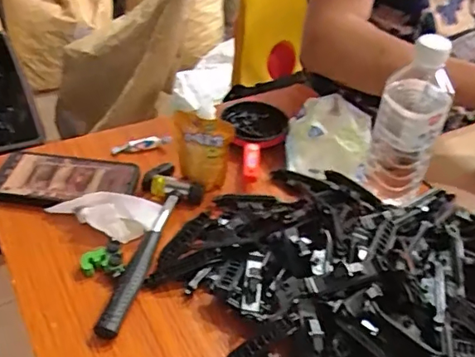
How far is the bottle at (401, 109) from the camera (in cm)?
56.3
